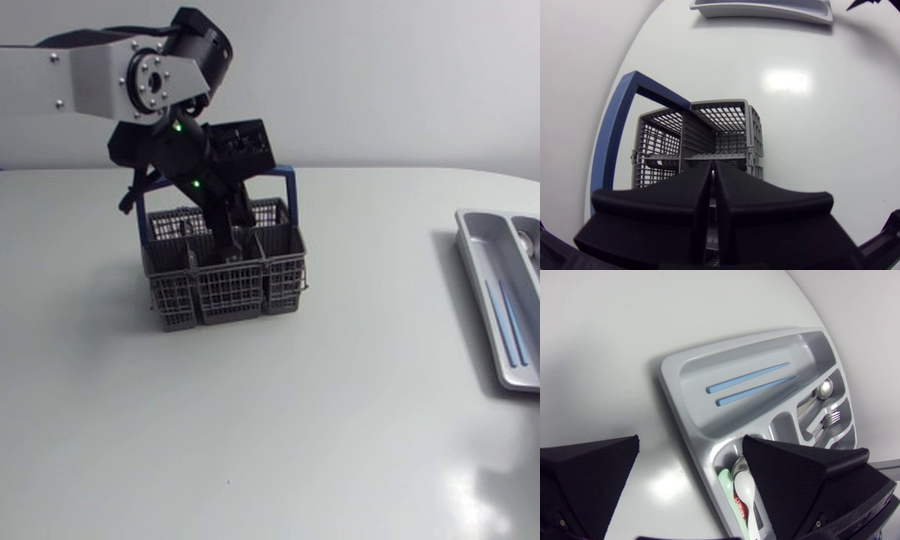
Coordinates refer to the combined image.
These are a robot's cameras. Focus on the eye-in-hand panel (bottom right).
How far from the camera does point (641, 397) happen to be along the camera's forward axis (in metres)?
0.149

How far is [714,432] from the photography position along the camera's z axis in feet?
0.554

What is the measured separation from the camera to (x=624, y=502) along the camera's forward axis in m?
0.122

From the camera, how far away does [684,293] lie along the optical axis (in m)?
0.199

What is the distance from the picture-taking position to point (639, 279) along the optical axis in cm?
16.7

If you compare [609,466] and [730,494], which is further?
[730,494]

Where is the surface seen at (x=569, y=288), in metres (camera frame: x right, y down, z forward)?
(-0.186, -0.151, 0.112)

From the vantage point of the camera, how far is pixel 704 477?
13.9 centimetres

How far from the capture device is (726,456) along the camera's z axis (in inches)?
7.11

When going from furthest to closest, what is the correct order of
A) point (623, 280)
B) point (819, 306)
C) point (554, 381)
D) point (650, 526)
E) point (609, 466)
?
point (819, 306)
point (623, 280)
point (650, 526)
point (554, 381)
point (609, 466)

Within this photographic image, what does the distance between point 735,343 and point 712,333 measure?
0.178 feet

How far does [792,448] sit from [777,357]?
0.732ft

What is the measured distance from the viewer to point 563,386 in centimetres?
10.9

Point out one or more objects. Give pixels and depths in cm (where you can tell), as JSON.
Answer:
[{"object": "white spoon", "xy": [744, 494], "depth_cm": 18.0}, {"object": "organizer", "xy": [686, 394]}]

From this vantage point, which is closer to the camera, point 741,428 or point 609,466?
point 609,466

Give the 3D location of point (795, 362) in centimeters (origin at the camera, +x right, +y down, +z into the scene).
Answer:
(14.6, -7.7, 29.7)

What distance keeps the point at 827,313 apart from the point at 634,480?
0.712m

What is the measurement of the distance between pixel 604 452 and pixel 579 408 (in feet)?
0.296
